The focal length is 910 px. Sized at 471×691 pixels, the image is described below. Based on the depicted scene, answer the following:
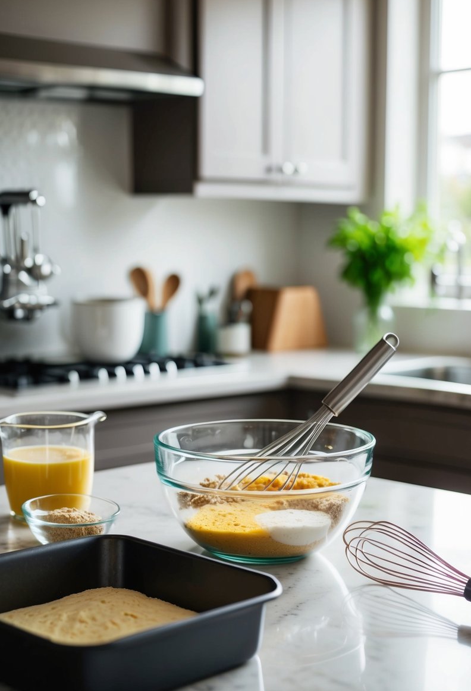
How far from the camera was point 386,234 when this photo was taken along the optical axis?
3.02 m

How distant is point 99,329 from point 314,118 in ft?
3.44

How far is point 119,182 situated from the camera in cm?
309

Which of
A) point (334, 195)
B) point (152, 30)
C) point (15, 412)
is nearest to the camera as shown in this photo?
point (15, 412)

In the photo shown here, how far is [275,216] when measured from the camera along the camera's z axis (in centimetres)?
364

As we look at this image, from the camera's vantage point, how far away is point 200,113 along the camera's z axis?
2.78 m

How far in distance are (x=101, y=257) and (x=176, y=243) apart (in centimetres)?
33

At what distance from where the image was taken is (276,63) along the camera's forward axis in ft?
9.72

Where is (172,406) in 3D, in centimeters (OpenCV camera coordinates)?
(-18, 17, 254)

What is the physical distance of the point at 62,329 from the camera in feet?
9.76

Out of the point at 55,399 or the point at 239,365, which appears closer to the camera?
the point at 55,399

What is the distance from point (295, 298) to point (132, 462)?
1.19m

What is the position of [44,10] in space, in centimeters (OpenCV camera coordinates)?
(-51, -90, 246)

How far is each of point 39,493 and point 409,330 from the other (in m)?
2.27

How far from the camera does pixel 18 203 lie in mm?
2584

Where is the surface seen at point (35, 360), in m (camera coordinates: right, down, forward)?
(-0.62, 0.05, 2.82)

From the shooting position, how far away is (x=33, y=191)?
2555 mm

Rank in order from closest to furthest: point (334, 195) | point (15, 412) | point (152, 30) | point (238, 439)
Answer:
point (238, 439) → point (15, 412) → point (152, 30) → point (334, 195)

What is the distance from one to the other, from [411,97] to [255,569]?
8.81ft

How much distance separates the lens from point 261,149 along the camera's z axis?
2948 millimetres

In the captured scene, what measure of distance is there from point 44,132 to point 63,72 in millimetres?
544

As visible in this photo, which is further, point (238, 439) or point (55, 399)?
point (55, 399)

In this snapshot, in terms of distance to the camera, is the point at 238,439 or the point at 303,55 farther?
the point at 303,55
